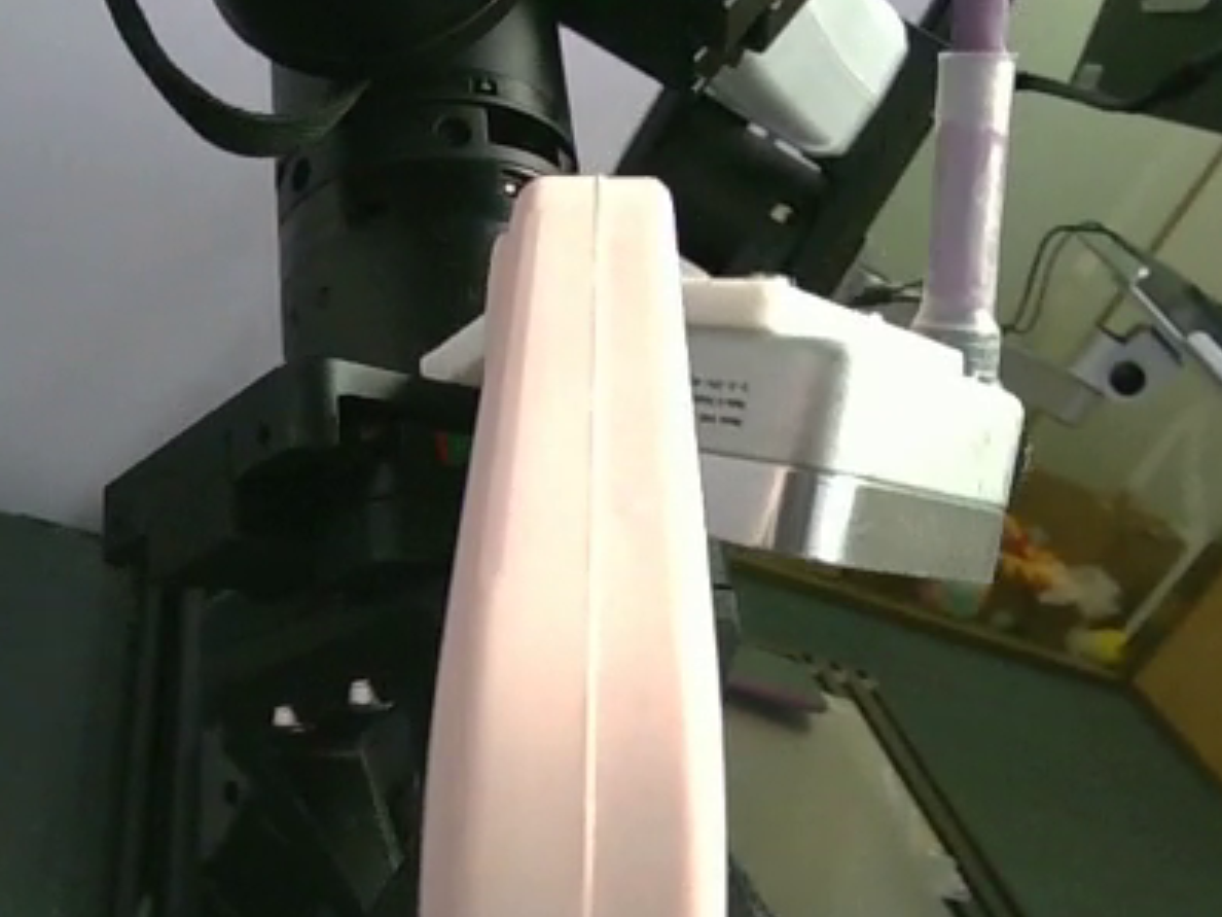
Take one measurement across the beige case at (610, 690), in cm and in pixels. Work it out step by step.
True size ≈ 1.5 cm
Opposite edges: (439, 690), (717, 690)
Size in the image = 717 − 439 = 278 px
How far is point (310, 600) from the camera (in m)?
0.190
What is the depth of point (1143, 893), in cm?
280.5
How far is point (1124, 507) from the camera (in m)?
3.843
